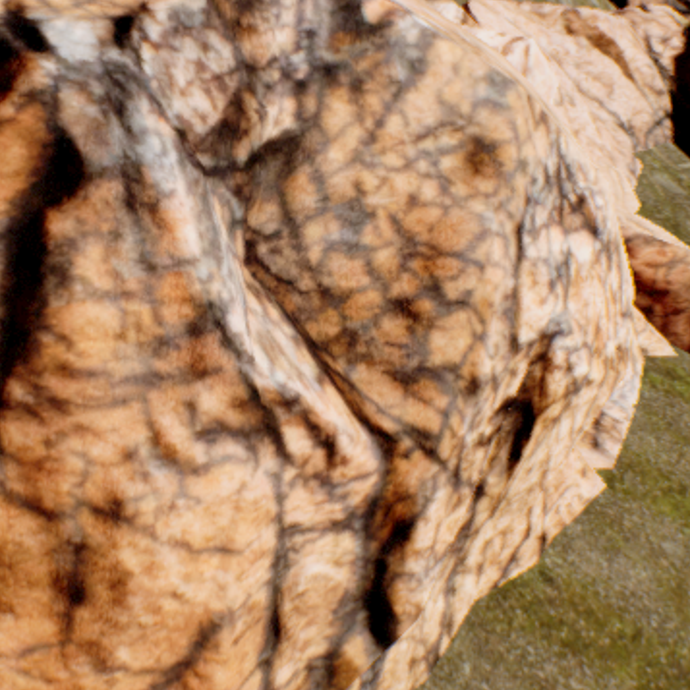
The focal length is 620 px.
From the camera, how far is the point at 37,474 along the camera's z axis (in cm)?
490

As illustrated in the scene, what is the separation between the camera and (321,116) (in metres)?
6.02

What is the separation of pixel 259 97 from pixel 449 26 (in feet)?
11.7

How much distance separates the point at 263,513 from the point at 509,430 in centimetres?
341

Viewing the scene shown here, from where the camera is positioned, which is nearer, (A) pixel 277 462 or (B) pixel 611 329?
(A) pixel 277 462

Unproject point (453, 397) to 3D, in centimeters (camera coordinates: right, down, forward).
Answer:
(101, 45, 636)

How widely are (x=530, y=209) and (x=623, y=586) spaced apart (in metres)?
6.39

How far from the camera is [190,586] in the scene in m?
5.56

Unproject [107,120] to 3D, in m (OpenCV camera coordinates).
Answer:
(-1.80, -1.69, 4.29)

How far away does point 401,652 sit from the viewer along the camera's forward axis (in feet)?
27.0

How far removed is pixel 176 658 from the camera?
5.74 metres

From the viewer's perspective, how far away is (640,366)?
45.4ft

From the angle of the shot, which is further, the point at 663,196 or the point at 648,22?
the point at 648,22

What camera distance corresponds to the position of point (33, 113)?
13.6 feet

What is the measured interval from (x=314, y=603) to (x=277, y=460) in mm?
1795

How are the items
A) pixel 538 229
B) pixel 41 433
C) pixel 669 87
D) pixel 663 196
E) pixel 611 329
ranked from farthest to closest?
pixel 669 87
pixel 663 196
pixel 611 329
pixel 538 229
pixel 41 433

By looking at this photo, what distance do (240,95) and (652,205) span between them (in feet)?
53.6

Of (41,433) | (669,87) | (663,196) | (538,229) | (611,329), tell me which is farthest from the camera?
(669,87)

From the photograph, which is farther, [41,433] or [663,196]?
[663,196]

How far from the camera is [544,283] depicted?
7.01 meters

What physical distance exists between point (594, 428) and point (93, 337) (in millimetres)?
9995

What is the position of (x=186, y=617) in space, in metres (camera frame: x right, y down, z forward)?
(-1.41, 2.32, 5.65)

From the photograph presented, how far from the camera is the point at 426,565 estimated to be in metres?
6.87
